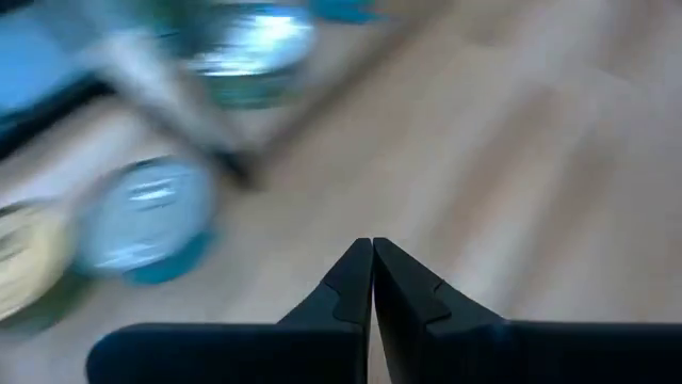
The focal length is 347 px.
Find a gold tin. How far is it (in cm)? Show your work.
Pixel: (21, 266)
Endpoints: (41, 202), (41, 328)
Apparent size = 328 - 202 = 126 px
Physical size ≈ 8.5 cm
Depth = focal length * physical size / apparent size = 347 * 8.5 / 126 = 23.4 cm
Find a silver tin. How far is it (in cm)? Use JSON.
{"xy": [144, 214], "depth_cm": 23.1}
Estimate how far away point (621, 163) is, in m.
0.27
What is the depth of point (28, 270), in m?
0.21
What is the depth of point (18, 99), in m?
0.32
